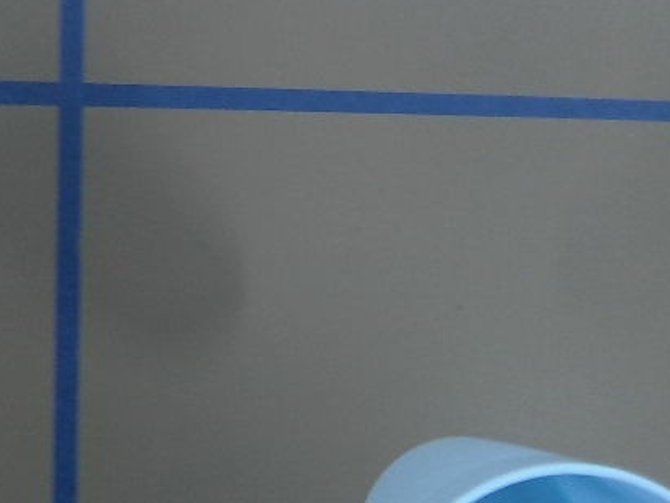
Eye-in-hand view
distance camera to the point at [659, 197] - 371 mm
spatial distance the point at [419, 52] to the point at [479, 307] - 121 mm
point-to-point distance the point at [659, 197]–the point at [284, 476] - 223 mm
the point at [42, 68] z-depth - 314 mm
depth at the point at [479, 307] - 356 mm
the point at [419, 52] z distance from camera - 345 mm
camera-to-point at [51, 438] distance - 322 mm
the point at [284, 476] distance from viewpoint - 341 mm
